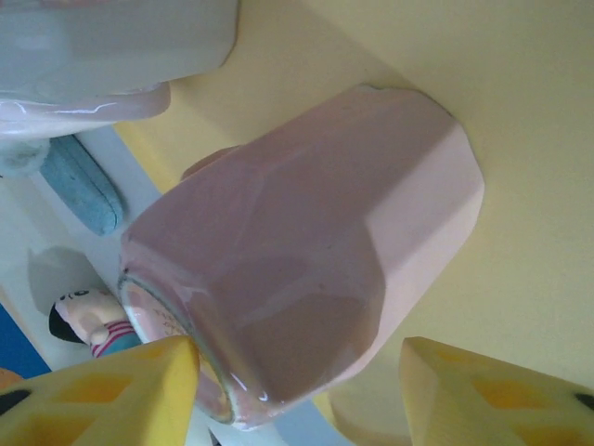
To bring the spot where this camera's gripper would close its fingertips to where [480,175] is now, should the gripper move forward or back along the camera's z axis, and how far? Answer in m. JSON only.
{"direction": "forward", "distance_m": 0.035}

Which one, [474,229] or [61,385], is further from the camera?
[474,229]

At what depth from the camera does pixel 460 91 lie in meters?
0.124

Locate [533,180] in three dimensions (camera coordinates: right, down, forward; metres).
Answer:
(0.081, -0.014, 0.123)

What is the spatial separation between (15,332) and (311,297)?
0.695 meters

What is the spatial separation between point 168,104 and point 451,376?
19.5 centimetres

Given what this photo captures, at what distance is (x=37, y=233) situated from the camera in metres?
0.644

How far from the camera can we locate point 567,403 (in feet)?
0.199

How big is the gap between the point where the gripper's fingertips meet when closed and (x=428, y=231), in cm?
5.0

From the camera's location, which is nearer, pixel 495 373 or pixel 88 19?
pixel 495 373

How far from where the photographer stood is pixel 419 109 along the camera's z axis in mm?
125

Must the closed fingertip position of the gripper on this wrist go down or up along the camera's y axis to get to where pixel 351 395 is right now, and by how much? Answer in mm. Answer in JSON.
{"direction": "down", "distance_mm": 92}

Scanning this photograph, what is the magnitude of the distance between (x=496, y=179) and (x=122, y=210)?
1.191 ft

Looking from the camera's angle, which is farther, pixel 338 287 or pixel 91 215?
pixel 91 215

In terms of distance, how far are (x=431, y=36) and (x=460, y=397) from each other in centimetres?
11.1

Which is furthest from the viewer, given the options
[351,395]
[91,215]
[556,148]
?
[91,215]

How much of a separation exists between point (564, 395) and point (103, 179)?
0.390 m

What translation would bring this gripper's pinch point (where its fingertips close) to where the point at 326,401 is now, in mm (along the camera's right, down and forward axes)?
(23, 106, 189)

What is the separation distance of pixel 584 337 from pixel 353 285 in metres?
0.112

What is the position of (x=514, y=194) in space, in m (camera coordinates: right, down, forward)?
(0.078, -0.010, 0.129)

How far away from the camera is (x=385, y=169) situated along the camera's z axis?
0.341 feet

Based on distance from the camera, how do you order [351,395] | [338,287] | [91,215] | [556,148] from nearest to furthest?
[338,287] < [556,148] < [351,395] < [91,215]

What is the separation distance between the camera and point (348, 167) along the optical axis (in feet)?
0.330

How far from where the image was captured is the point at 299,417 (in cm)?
35.5

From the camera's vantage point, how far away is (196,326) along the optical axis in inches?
3.15

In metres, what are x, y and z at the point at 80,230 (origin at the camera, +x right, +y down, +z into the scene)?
(-0.328, 0.012, 0.552)

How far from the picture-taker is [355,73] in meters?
0.146
